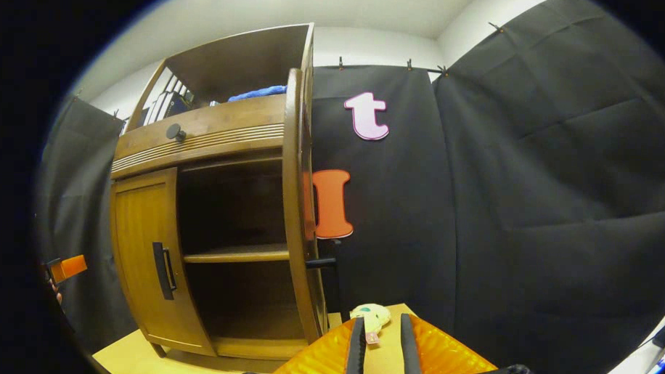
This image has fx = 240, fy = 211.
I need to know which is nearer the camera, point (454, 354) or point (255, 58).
point (454, 354)

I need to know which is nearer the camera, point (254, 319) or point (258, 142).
point (258, 142)

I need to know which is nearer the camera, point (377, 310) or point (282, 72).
point (377, 310)

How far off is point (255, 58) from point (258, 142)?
roughly 56.8cm

